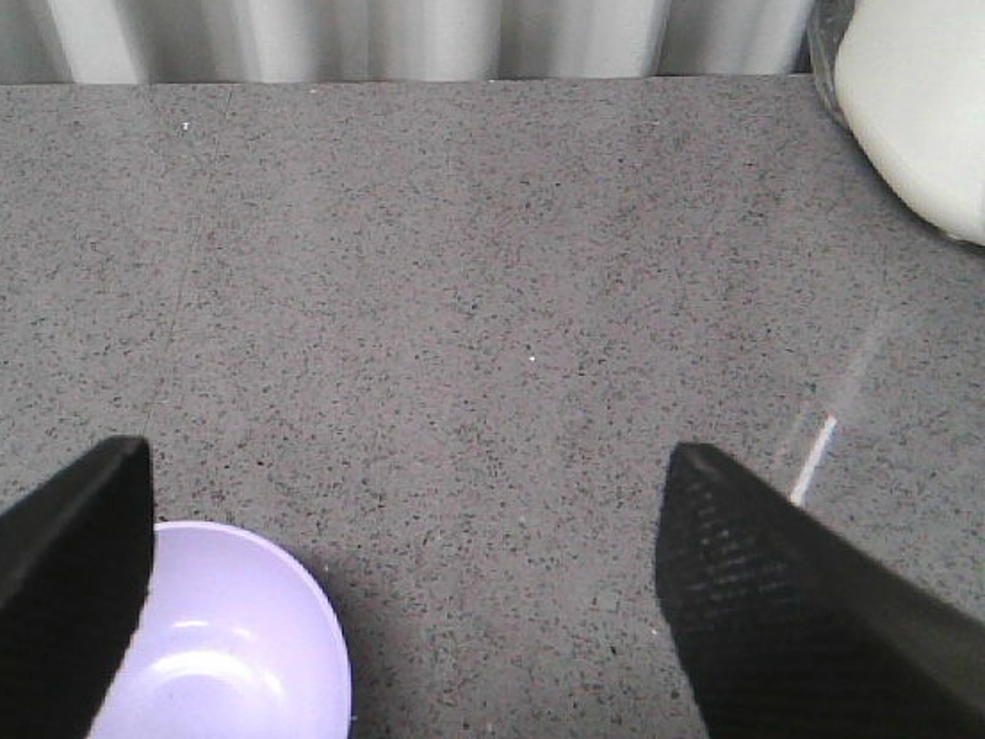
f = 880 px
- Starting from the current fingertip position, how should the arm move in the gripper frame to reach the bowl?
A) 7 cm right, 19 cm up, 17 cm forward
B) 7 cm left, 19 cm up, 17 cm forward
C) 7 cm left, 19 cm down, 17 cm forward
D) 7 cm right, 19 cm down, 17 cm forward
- C) 7 cm left, 19 cm down, 17 cm forward
